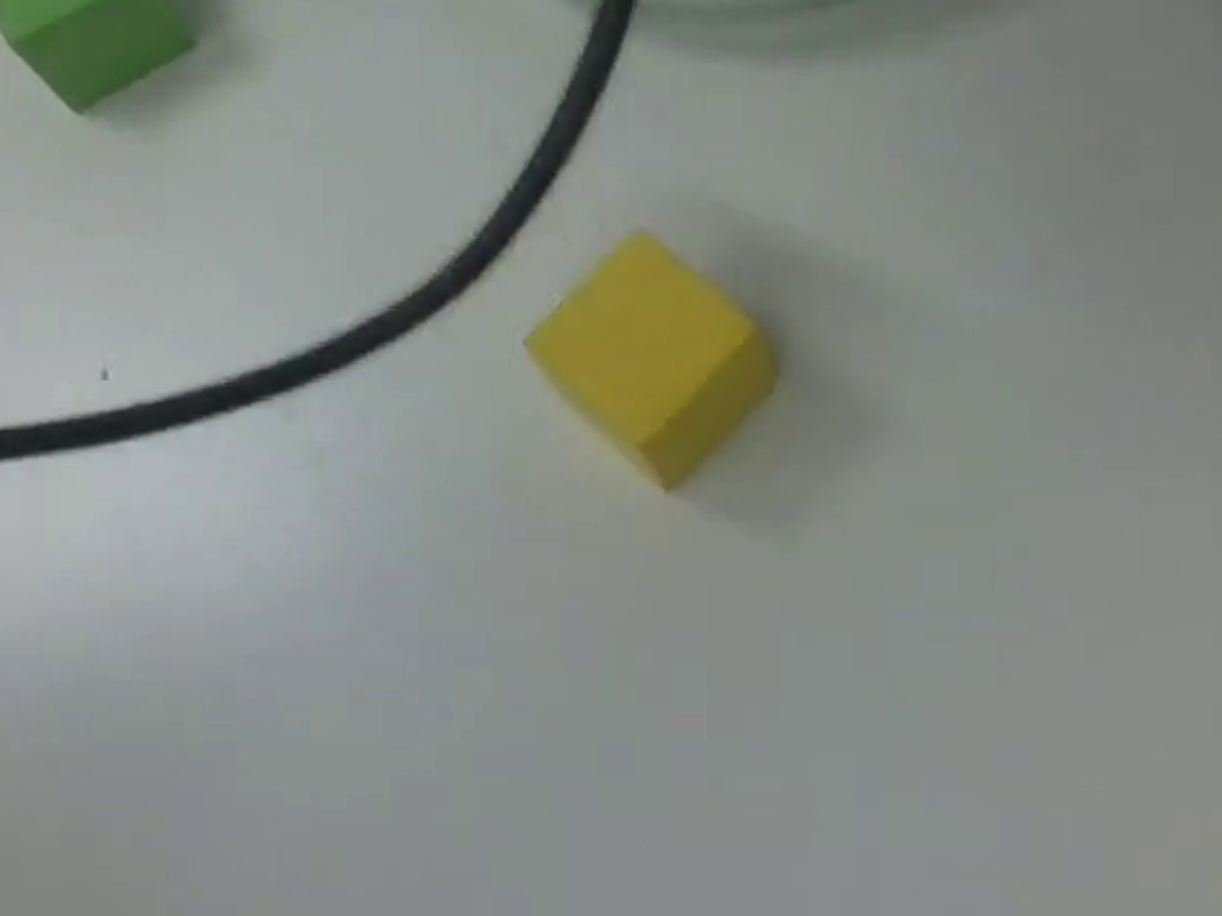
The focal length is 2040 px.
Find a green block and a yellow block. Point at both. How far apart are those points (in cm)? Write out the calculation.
Green block: at (93, 30), depth ≈ 47.2 cm
Yellow block: at (653, 356), depth ≈ 41.2 cm
Gap in the image plane ≈ 15.0 cm
Depth gap = 47.2 - 41.2 = 6.0 cm
Straight-line distance = √(gap in the image plane² + depth gap²) = √(15.0² + 6.0²) = 16.2 cm
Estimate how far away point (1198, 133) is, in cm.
44.4
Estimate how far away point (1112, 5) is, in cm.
45.7
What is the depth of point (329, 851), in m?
0.430
